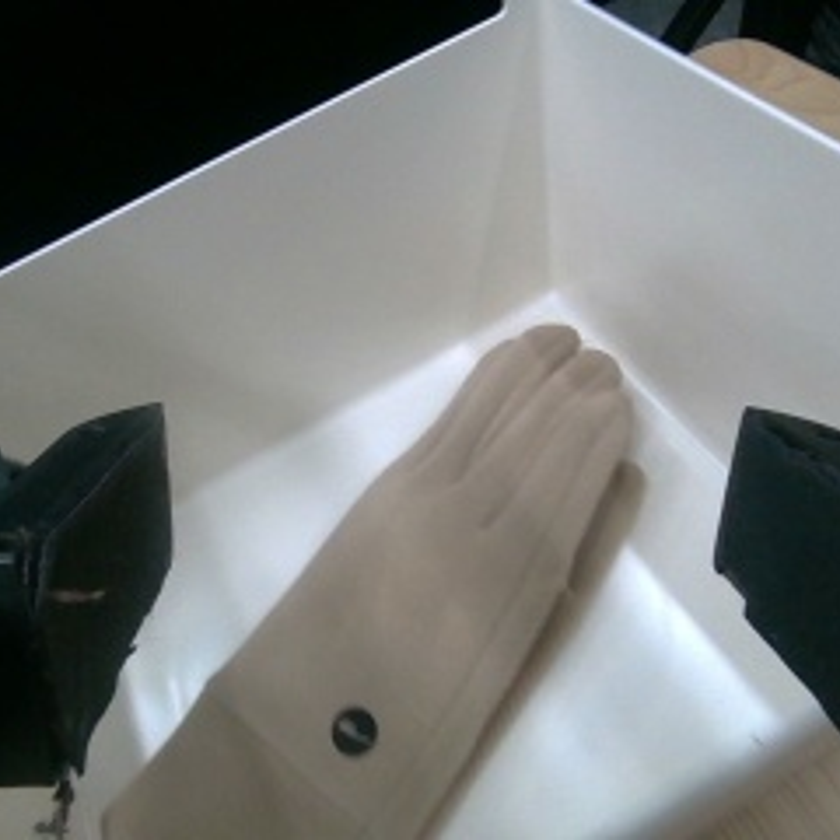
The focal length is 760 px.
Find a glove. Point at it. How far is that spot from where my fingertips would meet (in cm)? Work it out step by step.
Where the fingertips would meet: at (430, 463), depth ~ 11.2 cm
Glove: at (519, 435), depth ~ 27.5 cm
Ahead = object depth - fingertip depth = 27.5 - 11.2 = 16.3 cm
Right of the fingertips ~ 4.5 cm
Down from the fingertips ~ -0.1 cm
Distance = sqrt(ahead**2 + right**2 + down**2) = sqrt(16.3**2 + 4.5**2 + (-0.1)**2) = 16.9 cm
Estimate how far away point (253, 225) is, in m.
0.263
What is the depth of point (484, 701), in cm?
24.0
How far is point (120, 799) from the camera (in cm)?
25.7
